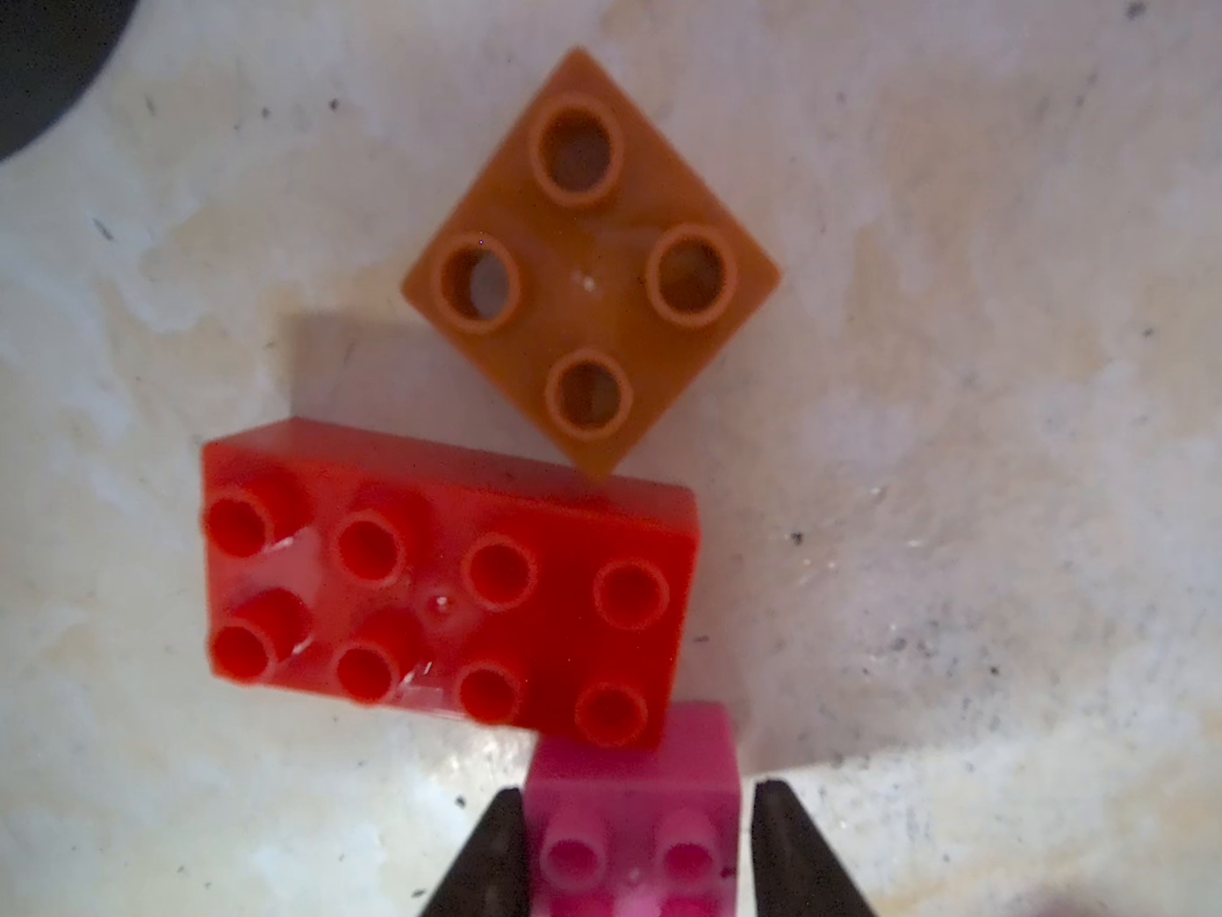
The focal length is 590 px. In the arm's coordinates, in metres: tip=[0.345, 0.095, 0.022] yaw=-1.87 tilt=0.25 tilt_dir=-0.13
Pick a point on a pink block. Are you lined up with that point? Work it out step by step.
Pink block: at (636, 859)
Spot straight below the gripper: (638, 839)
Offset right in the image ≈ 0.001 m
Offset up in the image ≈ 0.004 m
Image right, in the arm's axes = (cos(yaw), sin(yaw)) = (cos(-1.87), sin(-1.87)) = (-0.295, -0.956)
Image up, in the arm's axes = (-sin(yaw), cos(yaw)) = (0.956, -0.295)
Move = offset right · image right + offset up · image up = 0.001 · (-0.295, -0.956) + 0.004 · (0.956, -0.295) = (0.004, -0.002) m
Target = tip + move = (0.345, 0.095) + (0.004, -0.002) = (0.349, 0.093) m
Length of the move = √(0.004² + (-0.002)²) = 0.004 m
Lined up (within 0.02 m)? 0.004 < 0.02, so yes
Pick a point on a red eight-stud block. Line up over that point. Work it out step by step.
Red eight-stud block: at (443, 585)
Spot straight below the gripper: (638, 839)
Offset right in the image ≈ -0.025 m
Offset up in the image ≈ 0.043 m
Image right, in the arm's axes = (cos(yaw), sin(yaw)) = (cos(-1.87), sin(-1.87)) = (-0.295, -0.956)
Image up, in the arm's axes = (-sin(yaw), cos(yaw)) = (0.956, -0.295)
Move = offset right · image right + offset up · image up = -0.025 · (-0.295, -0.956) + 0.043 · (0.956, -0.295) = (0.048, 0.011) m
Target = tip + move = (0.345, 0.095) + (0.048, 0.011) = (0.393, 0.106) m
Length of the move = √(0.048² + 0.011²) = 0.049 m
Lined up already (within 0.02 m)? 0.049 ≥ 0.02, so no
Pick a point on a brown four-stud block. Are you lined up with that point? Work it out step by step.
Brown four-stud block: at (590, 256)
Spot straight below the gripper: (638, 839)
Offset right in the image ≈ -0.005 m
Offset up in the image ≈ 0.080 m
Image right, in the arm's axes = (cos(yaw), sin(yaw)) = (cos(-1.87), sin(-1.87)) = (-0.295, -0.956)
Image up, in the arm's axes = (-sin(yaw), cos(yaw)) = (0.956, -0.295)
Move = offset right · image right + offset up · image up = -0.005 · (-0.295, -0.956) + 0.080 · (0.956, -0.295) = (0.078, -0.019) m
Target = tip + move = (0.345, 0.095) + (0.078, -0.019) = (0.423, 0.076) m
Length of the move = √(0.078² + (-0.019)²) = 0.080 m
Lined up (within 0.02 m)? 0.080 ≥ 0.02, so no
